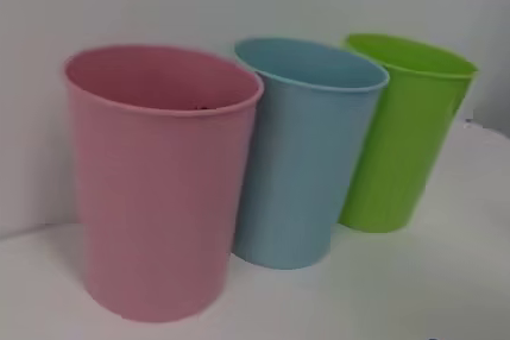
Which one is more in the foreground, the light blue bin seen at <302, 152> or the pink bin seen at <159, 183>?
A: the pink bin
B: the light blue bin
A: the pink bin

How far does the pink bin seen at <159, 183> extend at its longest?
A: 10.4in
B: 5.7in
A: 10.4in

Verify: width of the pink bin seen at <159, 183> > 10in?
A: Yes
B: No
B: No

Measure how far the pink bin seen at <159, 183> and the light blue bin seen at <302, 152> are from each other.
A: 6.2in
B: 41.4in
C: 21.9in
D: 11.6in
A: 6.2in

